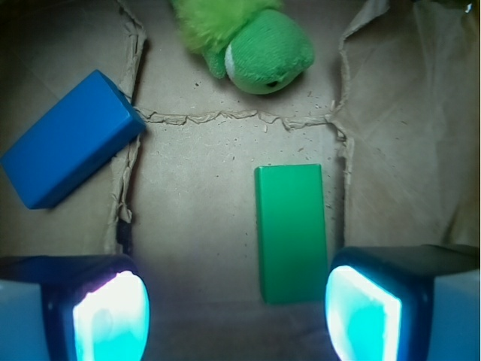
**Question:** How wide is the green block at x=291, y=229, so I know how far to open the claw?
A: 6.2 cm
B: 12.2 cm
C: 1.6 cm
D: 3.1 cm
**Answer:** D

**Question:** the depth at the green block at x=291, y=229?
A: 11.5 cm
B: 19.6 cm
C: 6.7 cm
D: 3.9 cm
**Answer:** A

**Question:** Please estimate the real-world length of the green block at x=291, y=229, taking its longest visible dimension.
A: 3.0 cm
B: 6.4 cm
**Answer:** B

